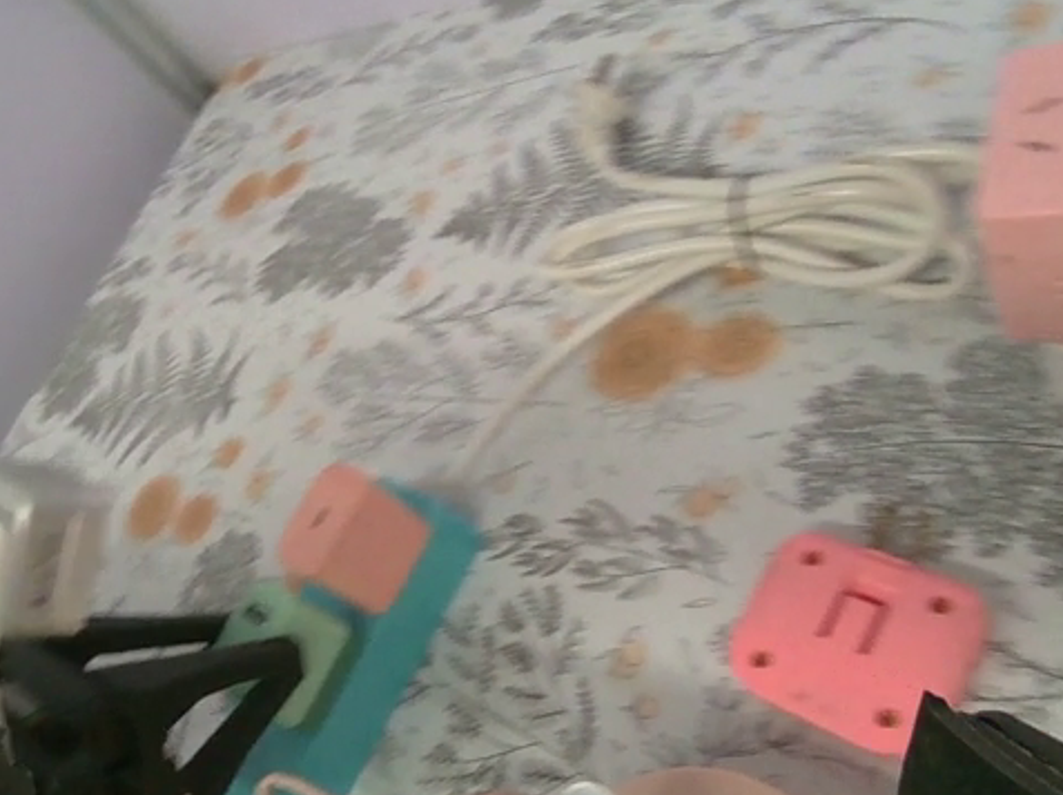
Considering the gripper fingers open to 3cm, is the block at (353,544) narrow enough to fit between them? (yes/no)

no

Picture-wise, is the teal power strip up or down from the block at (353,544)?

down

